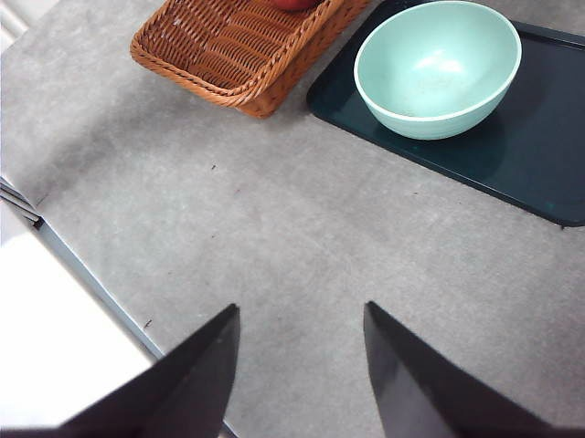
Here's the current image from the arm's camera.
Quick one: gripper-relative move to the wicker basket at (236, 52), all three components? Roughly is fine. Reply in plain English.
7 centimetres to the left, 8 centimetres up and 39 centimetres forward in the hand's frame.
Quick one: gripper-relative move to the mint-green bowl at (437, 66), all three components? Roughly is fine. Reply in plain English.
12 centimetres to the right, 6 centimetres up and 29 centimetres forward in the hand's frame.
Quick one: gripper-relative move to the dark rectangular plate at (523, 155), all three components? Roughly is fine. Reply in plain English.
17 centimetres to the right, 0 centimetres up and 21 centimetres forward in the hand's frame.
